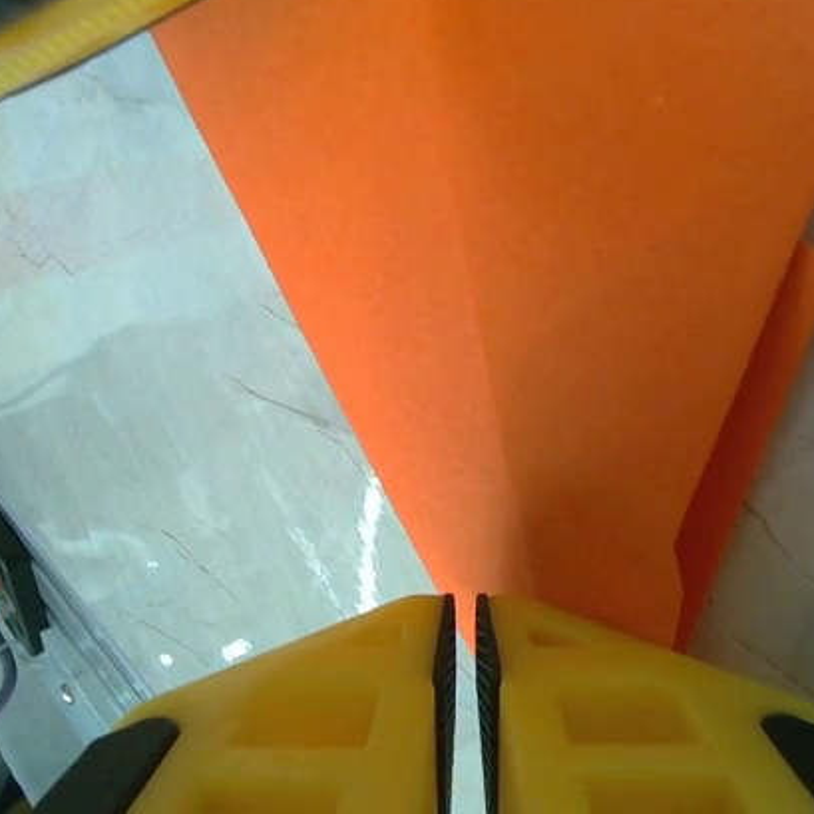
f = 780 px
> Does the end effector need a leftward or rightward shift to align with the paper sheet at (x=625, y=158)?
Right
